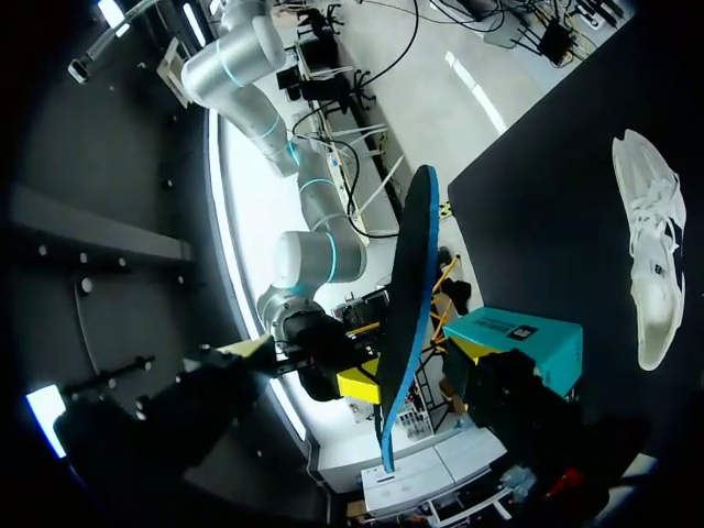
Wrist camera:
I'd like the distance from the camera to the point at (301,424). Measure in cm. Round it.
roughly 292 centimetres
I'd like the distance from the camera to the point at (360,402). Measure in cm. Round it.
roughly 306 centimetres
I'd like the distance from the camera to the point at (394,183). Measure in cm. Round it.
roughly 316 centimetres
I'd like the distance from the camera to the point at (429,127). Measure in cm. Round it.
roughly 177 centimetres
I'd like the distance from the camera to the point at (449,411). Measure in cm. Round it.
roughly 274 centimetres
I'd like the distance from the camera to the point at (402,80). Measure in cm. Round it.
roughly 176 centimetres
